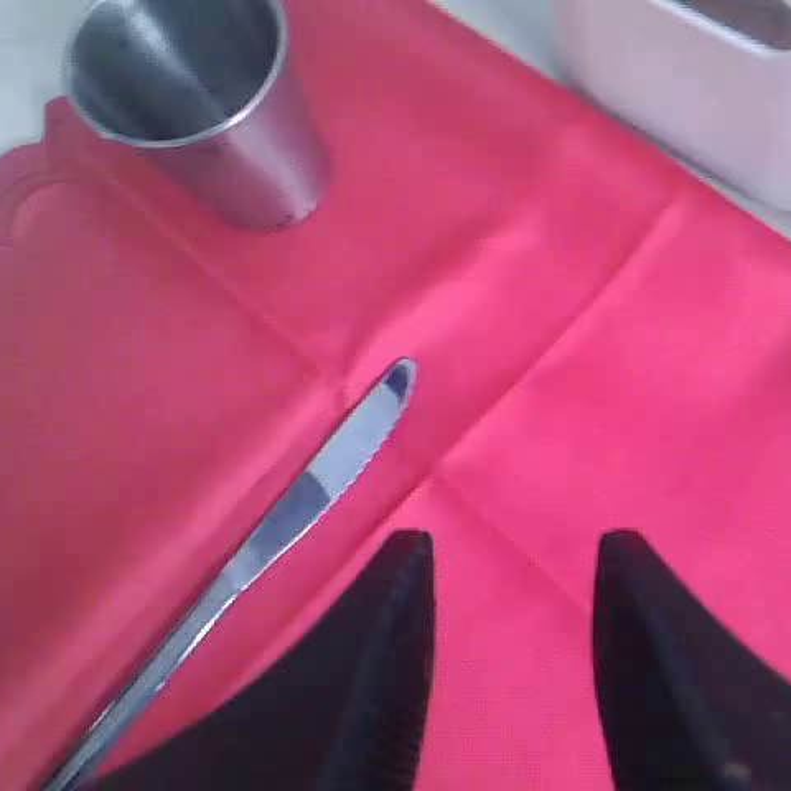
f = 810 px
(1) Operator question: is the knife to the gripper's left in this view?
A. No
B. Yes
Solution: B
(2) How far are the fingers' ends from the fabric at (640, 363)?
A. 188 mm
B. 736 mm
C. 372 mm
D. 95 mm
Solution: A
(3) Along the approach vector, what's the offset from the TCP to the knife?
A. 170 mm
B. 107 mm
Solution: A
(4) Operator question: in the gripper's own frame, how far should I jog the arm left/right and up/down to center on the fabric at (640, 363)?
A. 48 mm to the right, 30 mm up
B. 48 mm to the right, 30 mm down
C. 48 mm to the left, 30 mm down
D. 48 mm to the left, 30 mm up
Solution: B
